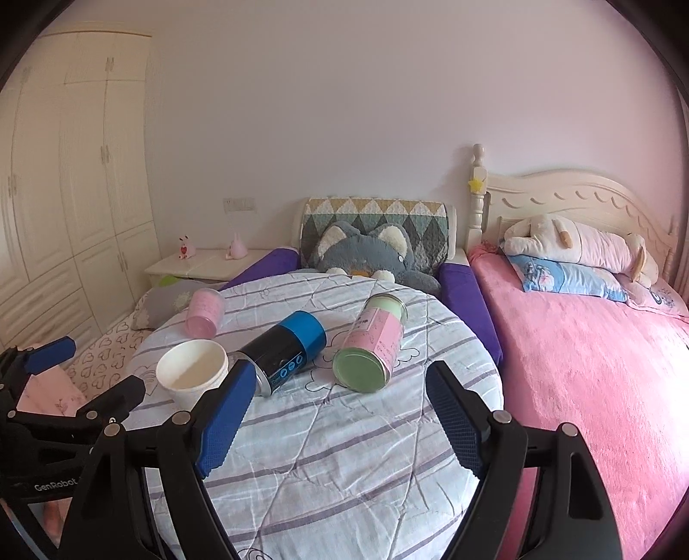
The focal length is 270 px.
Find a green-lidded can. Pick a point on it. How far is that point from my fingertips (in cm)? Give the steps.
Where the fingertips would meet: at (341, 368), depth ≈ 12.9 cm
Green-lidded can: at (364, 360), depth ≈ 27.1 cm
Ahead = object depth - fingertip depth = 27.1 - 12.9 = 14.2 cm
Right of the fingertips ≈ 2.5 cm
Down from the fingertips ≈ 3.2 cm
Total distance = √(ahead² + right² + down²) = √(14.2² + 2.5² + 3.2²) = 14.8 cm
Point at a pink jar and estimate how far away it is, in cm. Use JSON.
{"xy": [206, 306], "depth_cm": 38.4}
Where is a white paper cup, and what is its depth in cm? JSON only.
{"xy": [192, 368], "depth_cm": 23.4}
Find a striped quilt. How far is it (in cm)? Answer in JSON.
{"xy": [328, 471], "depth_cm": 20.2}
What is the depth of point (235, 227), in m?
1.531
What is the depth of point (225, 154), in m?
1.329
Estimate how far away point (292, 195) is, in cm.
134.7
